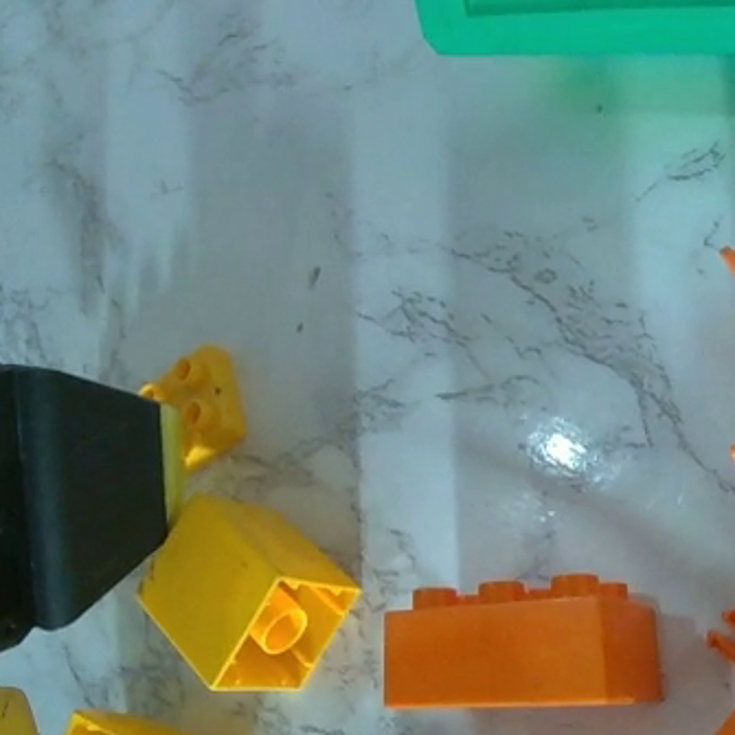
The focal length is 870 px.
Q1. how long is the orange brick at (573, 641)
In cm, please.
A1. 5.5 cm

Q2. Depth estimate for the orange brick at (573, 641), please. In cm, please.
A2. 15.6 cm

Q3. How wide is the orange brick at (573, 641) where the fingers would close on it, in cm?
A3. 2.3 cm

